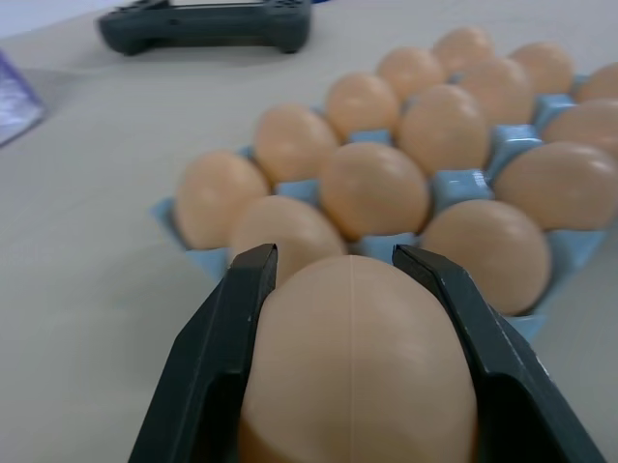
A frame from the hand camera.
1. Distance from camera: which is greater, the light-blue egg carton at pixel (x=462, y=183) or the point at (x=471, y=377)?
the light-blue egg carton at pixel (x=462, y=183)
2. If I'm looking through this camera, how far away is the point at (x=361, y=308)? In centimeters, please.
about 6.5 centimeters
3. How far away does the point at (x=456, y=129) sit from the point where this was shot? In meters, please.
about 0.162 meters
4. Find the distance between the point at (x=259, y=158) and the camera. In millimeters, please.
about 187 millimeters
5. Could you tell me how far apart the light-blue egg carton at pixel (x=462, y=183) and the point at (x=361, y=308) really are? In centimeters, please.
about 11.6 centimeters
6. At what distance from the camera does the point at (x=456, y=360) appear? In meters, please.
about 0.062 meters
